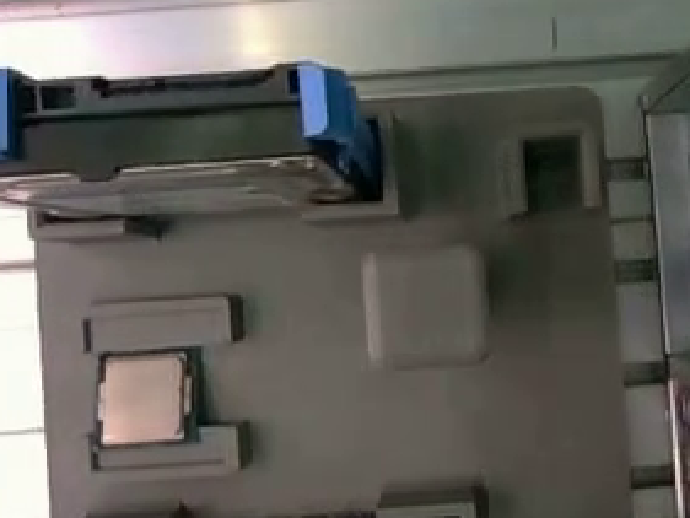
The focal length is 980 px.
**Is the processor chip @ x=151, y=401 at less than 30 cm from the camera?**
No

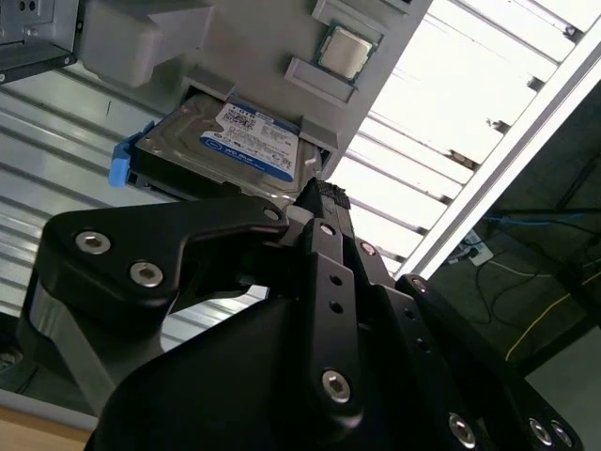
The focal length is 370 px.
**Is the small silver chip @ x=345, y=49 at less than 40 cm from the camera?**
Yes

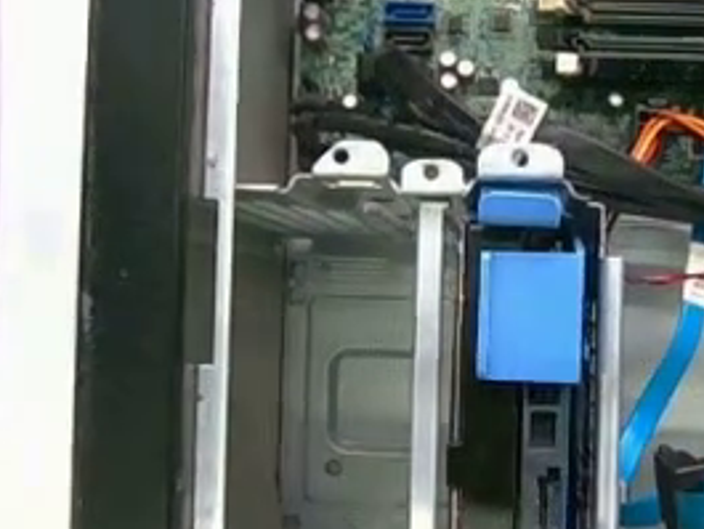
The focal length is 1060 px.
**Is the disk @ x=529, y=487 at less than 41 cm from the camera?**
Yes

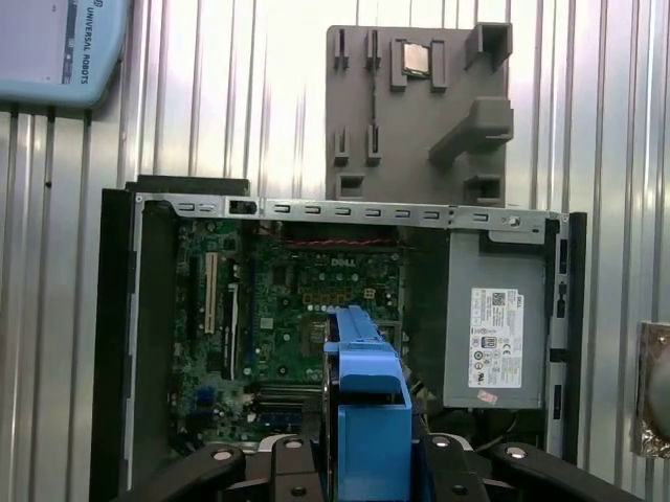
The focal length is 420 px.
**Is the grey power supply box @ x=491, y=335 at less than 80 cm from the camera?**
Yes

